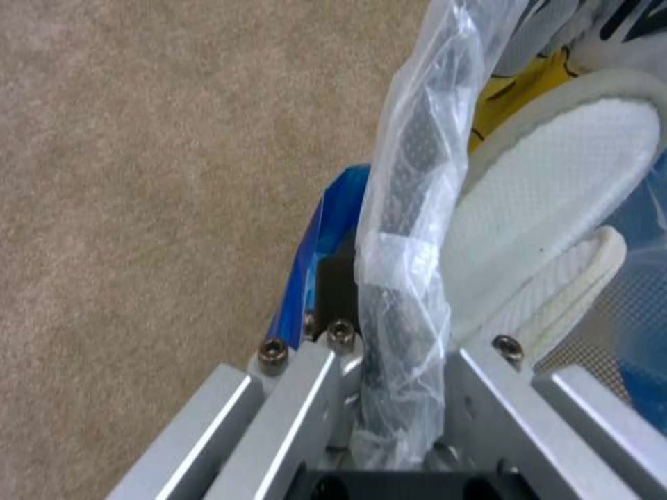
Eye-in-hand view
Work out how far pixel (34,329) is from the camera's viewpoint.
12.9 inches
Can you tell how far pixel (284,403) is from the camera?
2.9 inches
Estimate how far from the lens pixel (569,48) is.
5.7 inches
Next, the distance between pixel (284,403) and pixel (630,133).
6.7 inches
